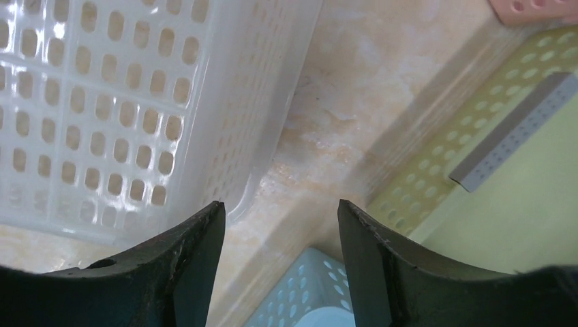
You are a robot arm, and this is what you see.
do i go right to grab the blue basket @ (311, 289)? Write 1 for yes and 0 for no.
Answer: 1
